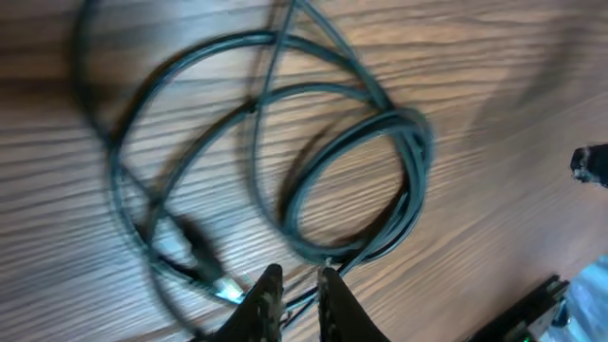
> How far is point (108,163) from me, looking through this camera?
11.2 centimeters.
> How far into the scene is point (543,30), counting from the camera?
21.1 centimeters.
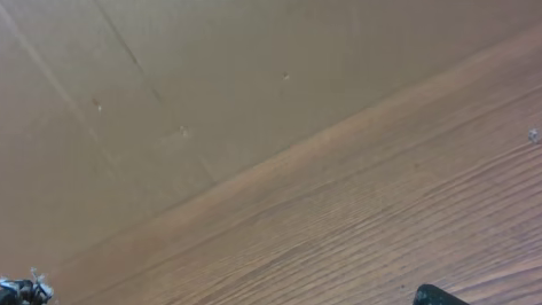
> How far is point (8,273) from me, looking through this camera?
71.3 centimeters.
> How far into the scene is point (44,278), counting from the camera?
69.3 centimeters.
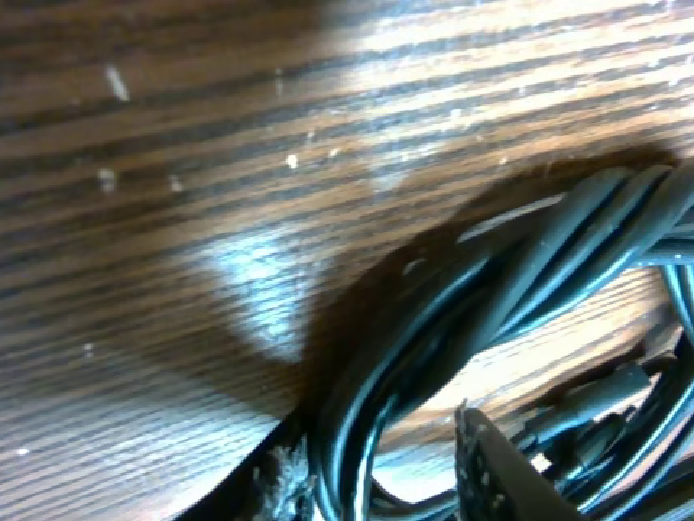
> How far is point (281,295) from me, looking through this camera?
7.3 centimeters.
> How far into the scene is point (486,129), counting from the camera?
6.4 centimeters.
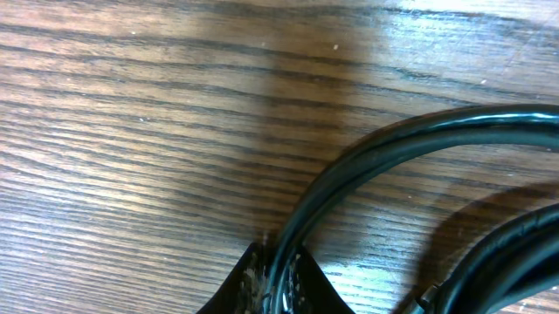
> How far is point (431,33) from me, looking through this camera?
6.8 centimeters.
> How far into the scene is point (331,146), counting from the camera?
8.1 centimeters.
